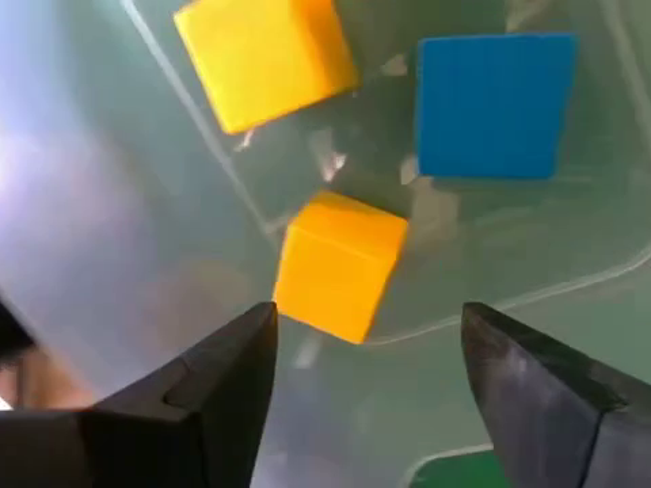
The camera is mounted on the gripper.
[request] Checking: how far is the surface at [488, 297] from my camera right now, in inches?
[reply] 6.0 in
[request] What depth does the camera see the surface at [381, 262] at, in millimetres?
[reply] 116 mm
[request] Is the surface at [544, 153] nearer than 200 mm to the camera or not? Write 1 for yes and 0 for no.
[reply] 1
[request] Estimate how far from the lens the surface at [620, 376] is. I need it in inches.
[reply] 2.7 in
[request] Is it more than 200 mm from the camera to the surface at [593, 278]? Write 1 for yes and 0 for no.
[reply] 0
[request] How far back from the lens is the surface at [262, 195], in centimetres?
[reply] 15.7 cm
